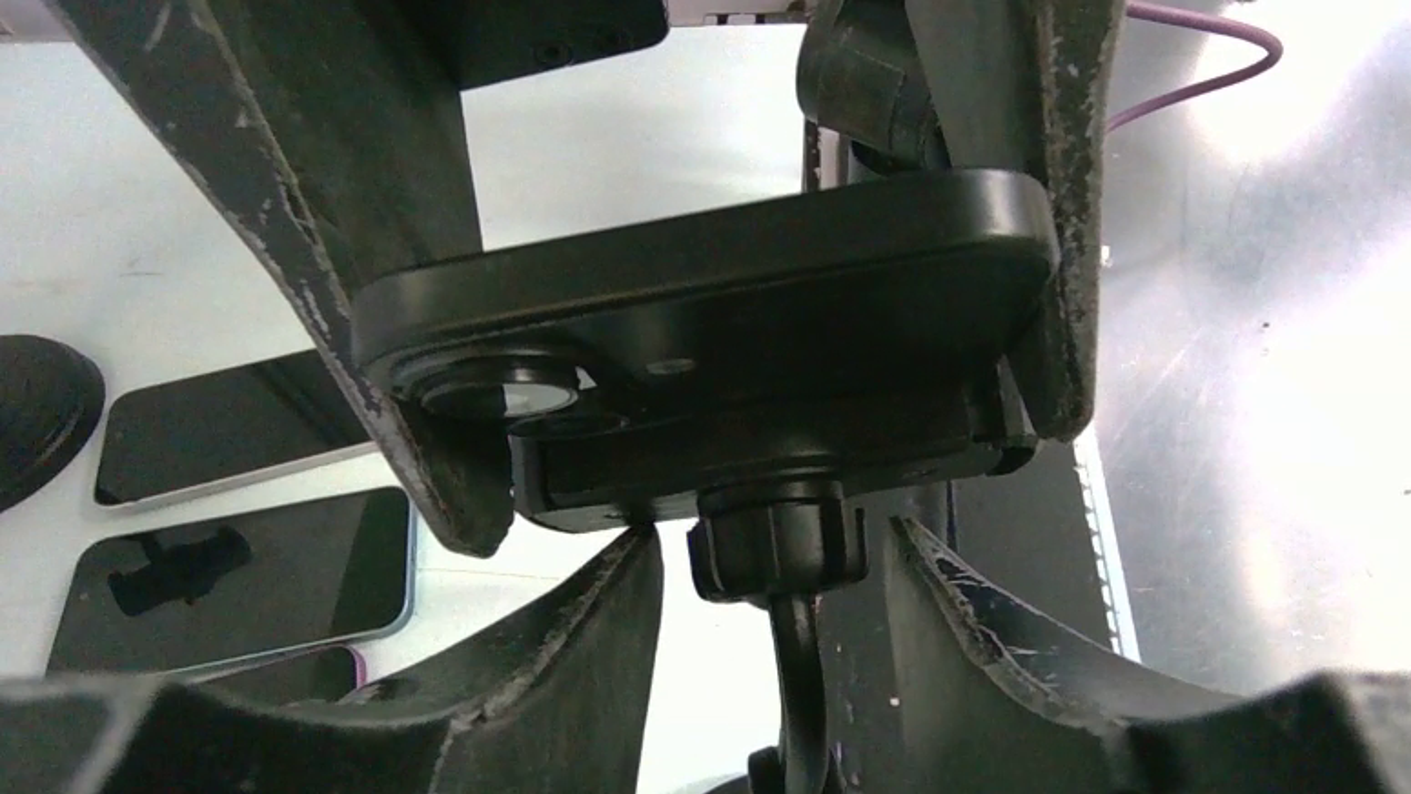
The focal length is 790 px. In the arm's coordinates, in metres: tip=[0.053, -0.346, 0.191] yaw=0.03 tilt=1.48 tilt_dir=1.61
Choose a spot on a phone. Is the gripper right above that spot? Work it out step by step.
Phone: at (286, 578)
Where the gripper would land: (795, 748)
Offset right in the picture ≈ -0.220 m
Offset up in the picture ≈ 0.072 m
Picture right, in the arm's axes = (cos(yaw), sin(yaw)) = (cos(0.03), sin(0.03)) = (1.000, 0.030)
Picture up, in the arm's axes = (-sin(yaw), cos(yaw)) = (-0.030, 1.000)
Move = offset right × picture right + offset up × picture up = -0.220 × (1.000, 0.030) + 0.072 × (-0.030, 1.000) = (-0.222, 0.065) m
New position = tip + move = (0.053, -0.346) + (-0.222, 0.065) = (-0.169, -0.281) m
Length of the move = √((-0.222)² + 0.065²) = 0.231 m
Lined up (within 0.02 m)? 0.231 ≥ 0.02, so no
